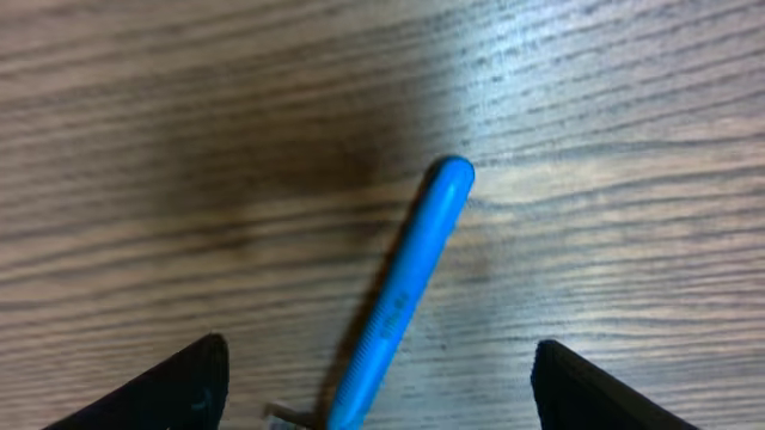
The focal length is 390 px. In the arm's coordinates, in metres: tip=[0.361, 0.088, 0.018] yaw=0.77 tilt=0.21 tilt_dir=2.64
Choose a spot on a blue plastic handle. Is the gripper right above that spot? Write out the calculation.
Blue plastic handle: at (411, 263)
Going straight down, the gripper lands at: (385, 314)
Gap right in the image ≈ 0.007 m
Gap up in the image ≈ 0.016 m
Image right, in the arm's axes = (cos(yaw), sin(yaw)) = (cos(0.77), sin(0.77)) = (0.718, 0.696)
Image up, in the arm's axes = (-sin(yaw), cos(yaw)) = (-0.696, 0.718)
Move = gap right * image right + gap up * image up = 0.007 * (0.718, 0.696) + 0.016 * (-0.696, 0.718) = (-0.006, 0.016) m
Goal = tip + move = (0.361, 0.088) + (-0.006, 0.016) = (0.355, 0.104) m
Distance to move = sqrt((-0.006)^2 + 0.016^2) = 0.017 m
Lined up (within 0.02 m)? 0.017 < 0.02, so yes
